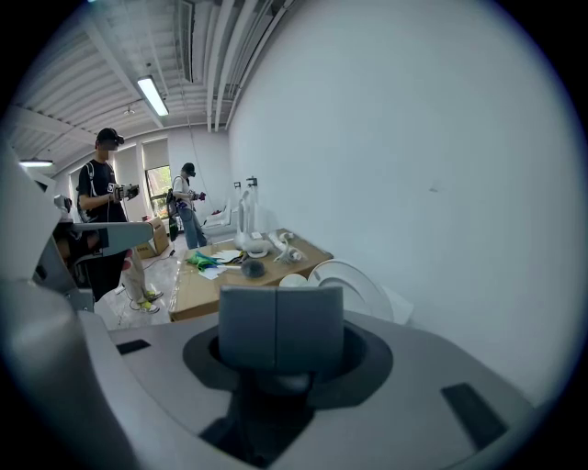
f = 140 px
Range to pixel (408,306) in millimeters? 310 mm
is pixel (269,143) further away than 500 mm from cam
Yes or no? yes
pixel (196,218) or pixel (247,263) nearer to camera pixel (247,263)
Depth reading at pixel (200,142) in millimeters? 2562 mm
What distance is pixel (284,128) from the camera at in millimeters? 855 mm
